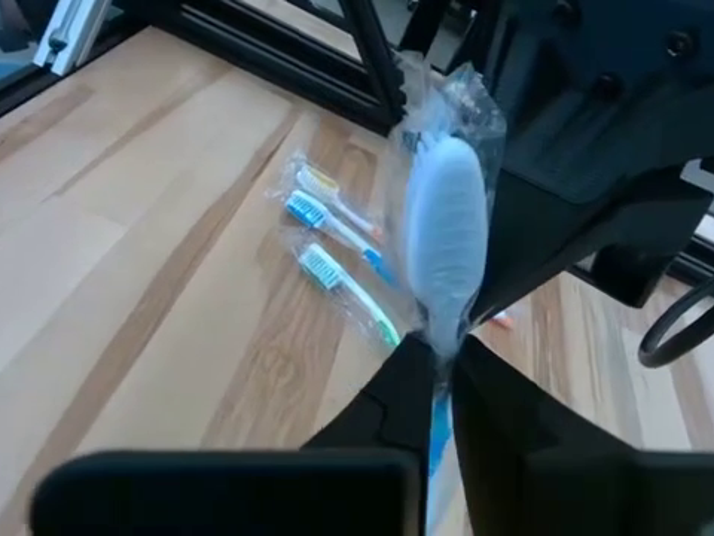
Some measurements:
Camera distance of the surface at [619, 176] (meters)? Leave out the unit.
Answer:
0.095
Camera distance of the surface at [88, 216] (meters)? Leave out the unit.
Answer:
0.278
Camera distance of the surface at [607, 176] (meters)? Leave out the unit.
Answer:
0.093
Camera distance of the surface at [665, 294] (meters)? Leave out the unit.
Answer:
0.435
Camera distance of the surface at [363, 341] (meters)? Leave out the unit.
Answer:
0.287
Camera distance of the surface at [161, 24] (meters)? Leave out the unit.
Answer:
0.414
